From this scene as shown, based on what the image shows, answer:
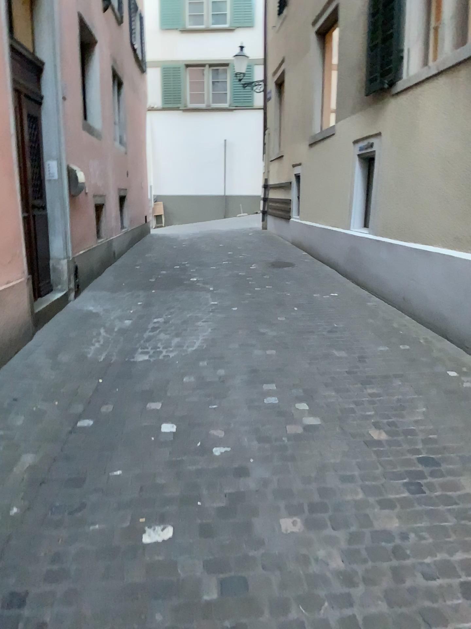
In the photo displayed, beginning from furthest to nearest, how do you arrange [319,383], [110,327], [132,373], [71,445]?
[110,327], [132,373], [319,383], [71,445]

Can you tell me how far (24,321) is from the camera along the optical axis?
4.12 m

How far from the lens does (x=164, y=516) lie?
2.26 m

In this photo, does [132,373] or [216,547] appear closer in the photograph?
[216,547]

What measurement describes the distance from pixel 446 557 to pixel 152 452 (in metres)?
1.49

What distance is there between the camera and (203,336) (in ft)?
15.5

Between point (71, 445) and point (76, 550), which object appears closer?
point (76, 550)

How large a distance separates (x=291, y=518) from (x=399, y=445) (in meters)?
0.89

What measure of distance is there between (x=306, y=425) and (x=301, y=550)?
41.4 inches

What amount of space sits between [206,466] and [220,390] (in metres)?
0.96

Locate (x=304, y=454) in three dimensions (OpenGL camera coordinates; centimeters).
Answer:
(37, -77, -274)

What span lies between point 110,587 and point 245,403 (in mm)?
1634

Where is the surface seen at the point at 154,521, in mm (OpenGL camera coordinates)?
(-342, -911, -2229)

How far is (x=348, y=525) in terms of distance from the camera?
218 centimetres

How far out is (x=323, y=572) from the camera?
1.94 metres

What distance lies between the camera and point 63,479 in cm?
254

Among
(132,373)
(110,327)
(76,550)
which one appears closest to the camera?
(76,550)

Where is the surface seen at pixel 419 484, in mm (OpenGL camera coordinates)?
(872, -831, -2457)

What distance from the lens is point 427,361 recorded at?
4.07m

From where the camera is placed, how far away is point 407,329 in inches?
195

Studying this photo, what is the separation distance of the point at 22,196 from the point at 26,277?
655 mm

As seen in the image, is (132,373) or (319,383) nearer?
(319,383)

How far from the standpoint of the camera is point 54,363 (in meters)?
3.96
